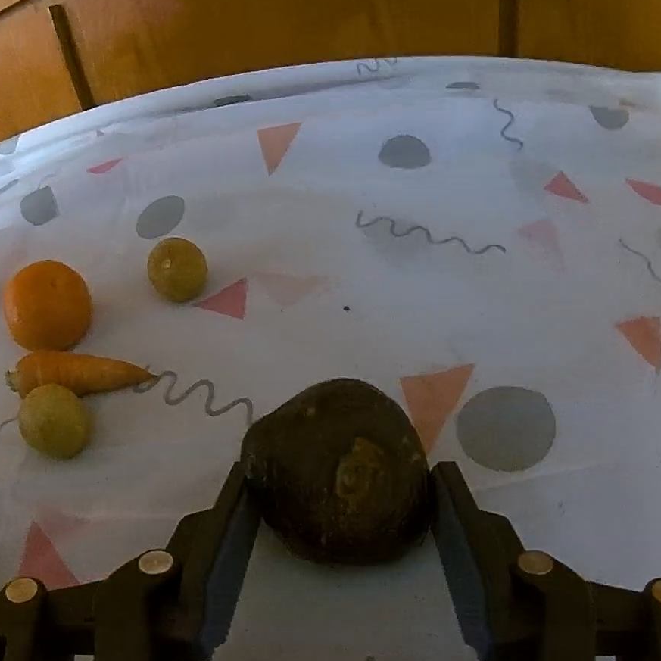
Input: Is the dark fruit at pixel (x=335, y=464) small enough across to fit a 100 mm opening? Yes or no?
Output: Yes.
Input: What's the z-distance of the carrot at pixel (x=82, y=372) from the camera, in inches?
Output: 6.0
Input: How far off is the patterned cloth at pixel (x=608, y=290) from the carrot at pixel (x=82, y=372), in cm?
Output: 20.8
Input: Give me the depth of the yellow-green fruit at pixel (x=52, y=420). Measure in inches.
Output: 5.1
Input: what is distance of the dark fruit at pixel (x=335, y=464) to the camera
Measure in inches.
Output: 4.0
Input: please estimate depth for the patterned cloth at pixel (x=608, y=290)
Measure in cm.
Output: 16.9
